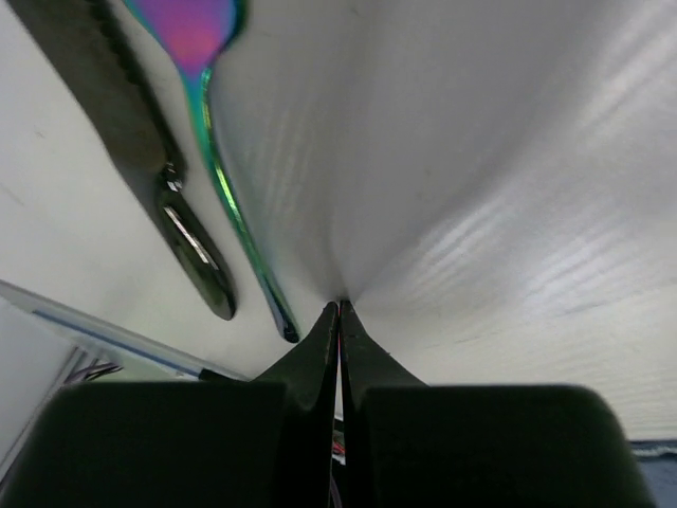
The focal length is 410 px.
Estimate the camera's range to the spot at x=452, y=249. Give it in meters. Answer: About 0.099m.
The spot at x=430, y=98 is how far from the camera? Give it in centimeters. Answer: About 6.5cm.
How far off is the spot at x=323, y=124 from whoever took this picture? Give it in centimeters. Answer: About 7.7cm.
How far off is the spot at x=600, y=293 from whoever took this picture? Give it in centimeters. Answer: About 9.5cm.
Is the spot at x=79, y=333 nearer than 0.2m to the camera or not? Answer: No.
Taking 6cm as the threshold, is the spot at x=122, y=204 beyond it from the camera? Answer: Yes.
